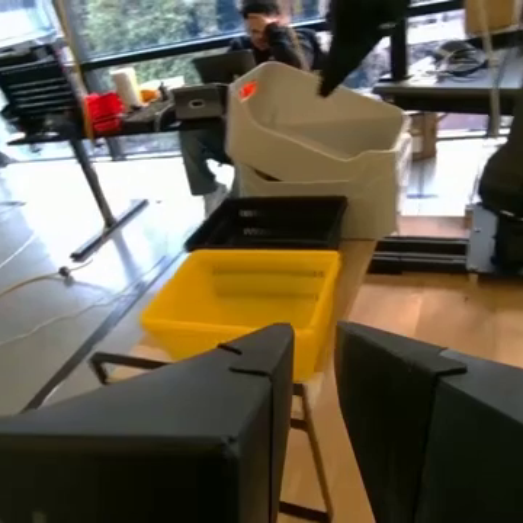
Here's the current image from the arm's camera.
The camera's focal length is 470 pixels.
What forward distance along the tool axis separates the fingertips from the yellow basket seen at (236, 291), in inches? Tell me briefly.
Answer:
The yellow basket seen at (236, 291): 13.2 inches.
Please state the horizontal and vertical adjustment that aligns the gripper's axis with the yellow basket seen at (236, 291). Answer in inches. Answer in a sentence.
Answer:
Move the gripper 1.9 inches to the left and 5.1 inches down.
